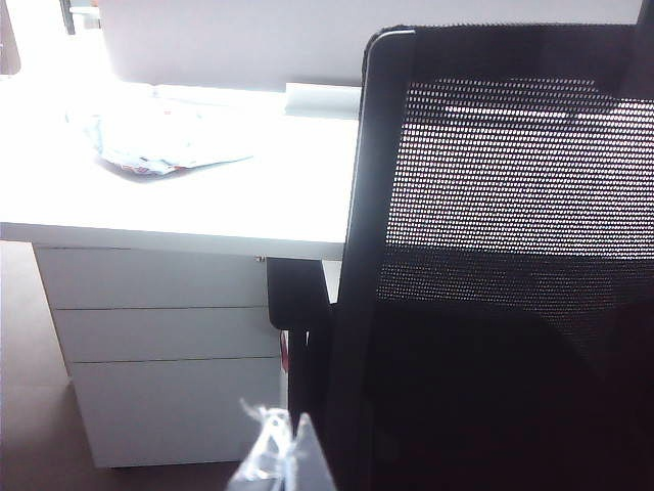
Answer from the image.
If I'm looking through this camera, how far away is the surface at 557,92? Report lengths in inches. 12.9 in.
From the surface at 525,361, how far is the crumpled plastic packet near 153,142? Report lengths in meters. 0.578 m.
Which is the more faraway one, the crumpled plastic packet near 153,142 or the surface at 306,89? The surface at 306,89.
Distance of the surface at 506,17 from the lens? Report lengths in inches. 39.8 in.
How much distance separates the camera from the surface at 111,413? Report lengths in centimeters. 100.9 cm.
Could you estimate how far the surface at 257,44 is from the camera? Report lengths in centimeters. 106.0 cm.
